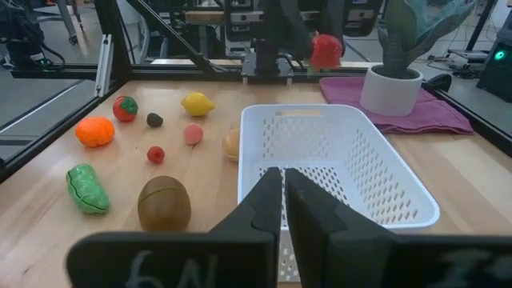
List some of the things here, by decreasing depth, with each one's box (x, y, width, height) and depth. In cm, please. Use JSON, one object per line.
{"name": "purple cloth", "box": [320, 78, 154, 56], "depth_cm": 49.1}
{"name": "yellow lemon", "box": [181, 92, 34, 25], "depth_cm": 48.0}
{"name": "white potted plant", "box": [360, 0, 115, 117], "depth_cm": 47.5}
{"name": "red strawberry", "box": [113, 96, 25, 26], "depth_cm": 46.1}
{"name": "orange fruit", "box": [75, 117, 40, 30], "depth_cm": 39.4}
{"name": "small red berry", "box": [147, 146, 18, 18], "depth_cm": 37.2}
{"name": "white plastic basket", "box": [238, 105, 201, 177], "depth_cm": 36.2}
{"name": "green pea pod toy", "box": [66, 164, 44, 50], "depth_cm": 29.8}
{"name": "red strawberry", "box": [310, 34, 32, 36], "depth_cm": 25.9}
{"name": "brown kiwi", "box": [138, 176, 53, 55], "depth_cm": 25.4}

